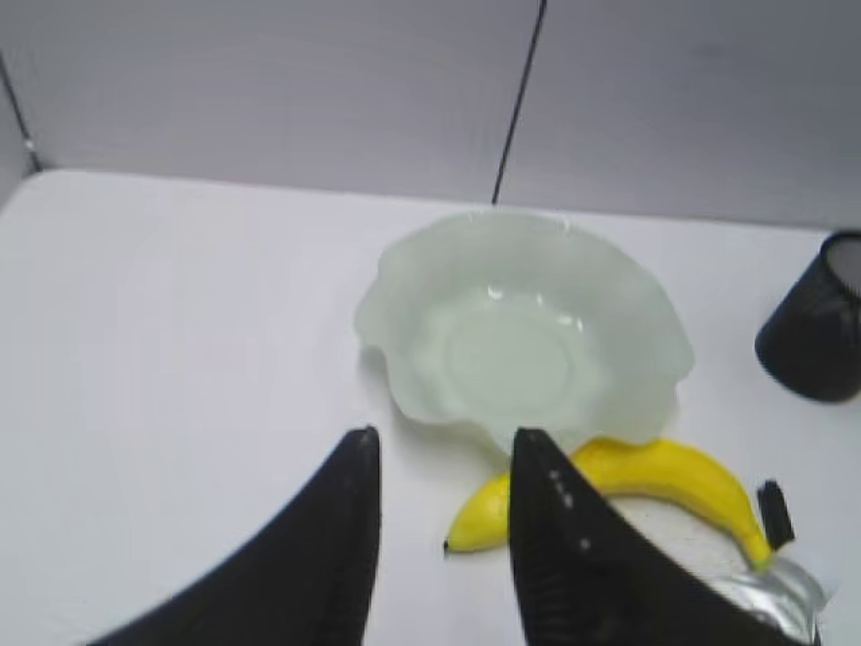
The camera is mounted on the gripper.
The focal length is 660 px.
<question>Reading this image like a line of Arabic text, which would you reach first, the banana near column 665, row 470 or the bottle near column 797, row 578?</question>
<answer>The bottle</answer>
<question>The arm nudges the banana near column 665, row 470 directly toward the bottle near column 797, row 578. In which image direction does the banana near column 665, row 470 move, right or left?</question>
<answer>Right</answer>
